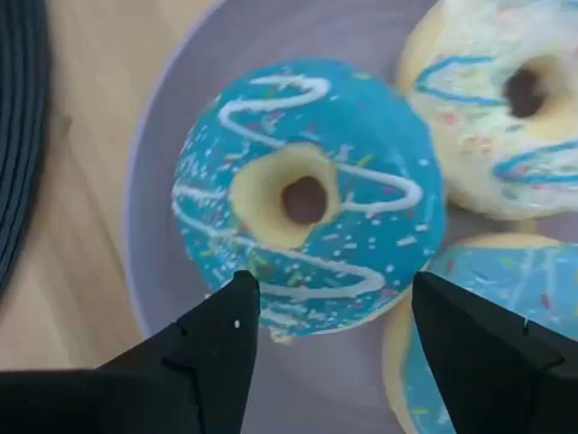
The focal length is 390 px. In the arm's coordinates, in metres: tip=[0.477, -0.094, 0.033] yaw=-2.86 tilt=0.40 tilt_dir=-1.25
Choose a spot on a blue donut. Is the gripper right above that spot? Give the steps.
Blue donut: pixel (335, 281)
Where the gripper would land: (337, 288)
Offset right in the image ≈ -0.001 m
Offset up in the image ≈ 0.002 m
Image right, in the arm's axes = (cos(yaw), sin(yaw)) = (cos(-2.86), sin(-2.86)) = (-0.961, -0.278)
Image up, in the arm's axes = (-sin(yaw), cos(yaw)) = (0.278, -0.961)
Move = offset right * image right + offset up * image up = -0.001 * (-0.961, -0.278) + 0.002 * (0.278, -0.961) = (0.002, -0.002) m
Goal = tip + move = (0.477, -0.094) + (0.002, -0.002) = (0.479, -0.096) m
Length of the move = sqrt(0.002^2 + (-0.002)^2) = 0.003 m
Lined up (within 0.02 m)? 0.003 < 0.02, so yes
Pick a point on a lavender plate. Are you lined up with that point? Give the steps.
Lavender plate: pixel (318, 389)
Where the gripper would land: (337, 288)
Offset right in the image ≈ -0.005 m
Offset up in the image ≈ -0.039 m
Image right, in the arm's axes = (cos(yaw), sin(yaw)) = (cos(-2.86), sin(-2.86)) = (-0.961, -0.278)
Image up, in the arm's axes = (-sin(yaw), cos(yaw)) = (0.278, -0.961)
Move = offset right * image right + offset up * image up = -0.005 * (-0.961, -0.278) + (-0.039) * (0.278, -0.961) = (-0.006, 0.039) m
Goal = tip + move = (0.477, -0.094) + (-0.006, 0.039) = (0.471, -0.055) m
Length of the move = sqrt((-0.006)^2 + 0.039^2) = 0.039 m
Lined up (within 0.02 m)? 0.039 >= 0.02, so no
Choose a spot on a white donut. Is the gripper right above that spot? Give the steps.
White donut: pixel (541, 158)
Where the gripper would land: (337, 288)
Offset right in the image ≈ 0.057 m
Offset up in the image ≈ 0.036 m
Image right, in the arm's axes = (cos(yaw), sin(yaw)) = (cos(-2.86), sin(-2.86)) = (-0.961, -0.278)
Image up, in the arm's axes = (-sin(yaw), cos(yaw)) = (0.278, -0.961)
Move = offset right * image right + offset up * image up = 0.057 * (-0.961, -0.278) + 0.036 * (0.278, -0.961) = (-0.045, -0.050) m
Goal = tip + move = (0.477, -0.094) + (-0.045, -0.050) = (0.432, -0.144) m
Length of the move = sqrt((-0.045)^2 + (-0.050)^2) = 0.067 m
Lined up (within 0.02 m)? 0.067 >= 0.02, so no
